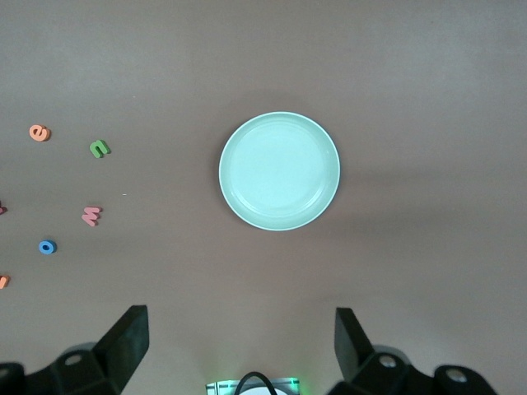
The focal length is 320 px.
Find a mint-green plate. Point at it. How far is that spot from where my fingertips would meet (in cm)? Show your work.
Where the fingertips would meet: at (244, 314), depth ≈ 16.4 cm
Mint-green plate: at (278, 164), depth ≈ 53.7 cm
Forward = object depth − fingertip depth = 53.7 − 16.4 = 37.3 cm
Right of the fingertips ≈ 3.3 cm
Down from the fingertips ≈ -11.8 cm
Straight-line distance = √(forward² + right² + down²) = √(37.3² + 3.3² + (-11.8)²) = 39.3 cm
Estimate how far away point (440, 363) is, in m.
0.68
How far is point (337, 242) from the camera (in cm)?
58.8
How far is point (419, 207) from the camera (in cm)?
57.5
